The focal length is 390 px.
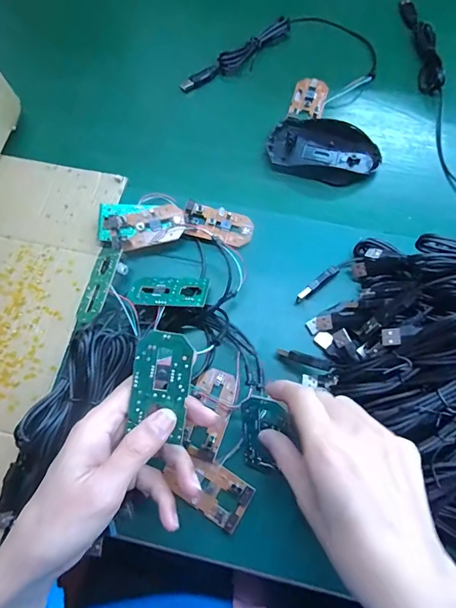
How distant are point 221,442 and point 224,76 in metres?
0.400

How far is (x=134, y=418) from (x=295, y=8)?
540 millimetres

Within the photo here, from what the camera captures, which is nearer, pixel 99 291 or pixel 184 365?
pixel 184 365

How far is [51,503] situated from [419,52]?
56.3cm

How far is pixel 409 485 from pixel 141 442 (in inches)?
5.88

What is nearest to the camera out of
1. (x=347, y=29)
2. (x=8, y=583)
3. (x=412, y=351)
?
(x=8, y=583)

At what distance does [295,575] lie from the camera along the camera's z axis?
0.912 feet

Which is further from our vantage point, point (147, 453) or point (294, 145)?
point (294, 145)

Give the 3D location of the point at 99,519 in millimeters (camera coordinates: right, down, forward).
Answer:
(-70, 118, 213)

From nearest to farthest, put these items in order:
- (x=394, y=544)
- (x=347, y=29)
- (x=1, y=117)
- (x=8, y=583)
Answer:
1. (x=394, y=544)
2. (x=8, y=583)
3. (x=1, y=117)
4. (x=347, y=29)

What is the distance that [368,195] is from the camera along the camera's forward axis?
398 millimetres

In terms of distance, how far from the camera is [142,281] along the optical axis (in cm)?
35.2

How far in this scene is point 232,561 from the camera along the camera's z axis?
29.1 centimetres

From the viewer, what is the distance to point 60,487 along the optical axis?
0.217m

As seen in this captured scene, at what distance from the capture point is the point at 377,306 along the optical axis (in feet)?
0.995

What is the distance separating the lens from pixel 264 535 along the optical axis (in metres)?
0.292

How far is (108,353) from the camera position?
0.296 metres

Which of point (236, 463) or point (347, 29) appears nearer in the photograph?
point (236, 463)

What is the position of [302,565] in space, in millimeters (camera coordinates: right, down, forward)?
(53, 187, 278)

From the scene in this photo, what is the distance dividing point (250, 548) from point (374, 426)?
14.6cm

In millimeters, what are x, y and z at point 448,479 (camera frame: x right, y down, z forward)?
(136, 108, 242)

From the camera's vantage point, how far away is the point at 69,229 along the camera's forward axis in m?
0.378

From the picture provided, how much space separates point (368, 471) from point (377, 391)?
0.267ft
